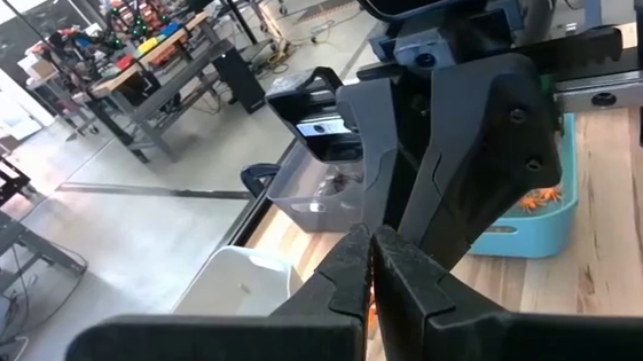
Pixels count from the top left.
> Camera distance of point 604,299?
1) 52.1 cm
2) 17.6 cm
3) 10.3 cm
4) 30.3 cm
4)
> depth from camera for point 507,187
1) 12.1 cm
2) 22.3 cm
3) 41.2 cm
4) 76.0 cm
1)
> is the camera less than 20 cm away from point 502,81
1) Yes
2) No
1)
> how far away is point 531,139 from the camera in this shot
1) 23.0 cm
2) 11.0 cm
2)
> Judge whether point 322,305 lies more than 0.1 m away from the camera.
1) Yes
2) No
2)
